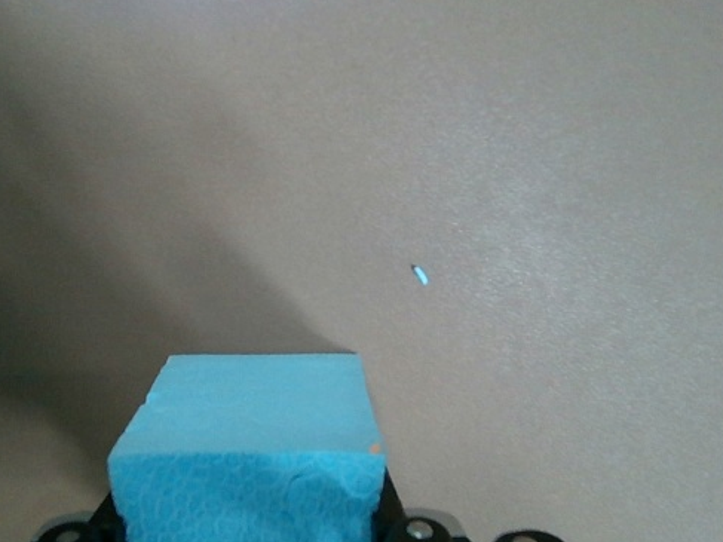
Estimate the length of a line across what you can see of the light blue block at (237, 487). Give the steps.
Real size: about 5.6 cm
Opposite edges: (112, 488), (380, 486)
Apparent size = sqrt((380 - 112)^2 + (488 - 486)^2) = 268 px
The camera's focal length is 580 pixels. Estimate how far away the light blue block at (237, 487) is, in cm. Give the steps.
Distance from the camera = focal length * real size / apparent size = 580 * 5.6 / 268 = 12.1 cm
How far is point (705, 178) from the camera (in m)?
0.168
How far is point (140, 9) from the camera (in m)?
0.159
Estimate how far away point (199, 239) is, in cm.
17.0
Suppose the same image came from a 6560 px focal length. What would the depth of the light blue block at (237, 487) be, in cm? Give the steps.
Distance from the camera = focal length * real size / apparent size = 6560 * 5.6 / 268 = 137.1 cm
